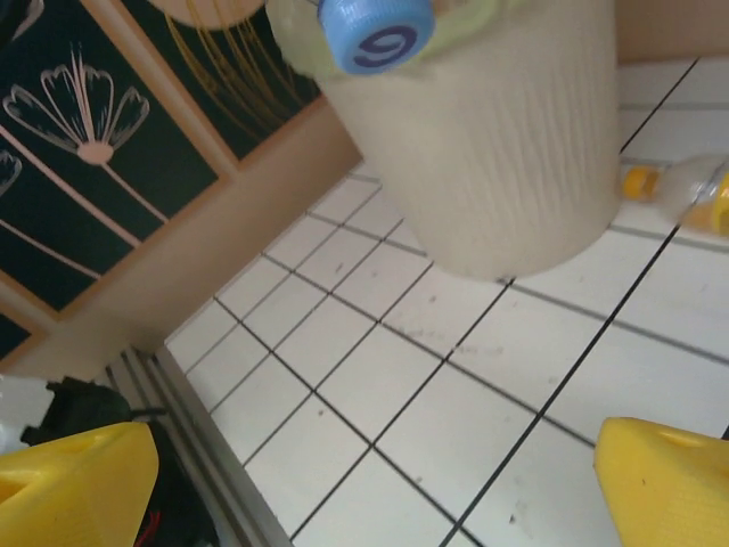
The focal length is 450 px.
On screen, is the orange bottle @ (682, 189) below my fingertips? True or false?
False.
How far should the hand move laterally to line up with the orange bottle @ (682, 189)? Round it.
Roughly 25cm to the right.
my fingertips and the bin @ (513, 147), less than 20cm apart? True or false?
false
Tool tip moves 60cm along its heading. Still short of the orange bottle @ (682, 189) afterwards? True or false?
false
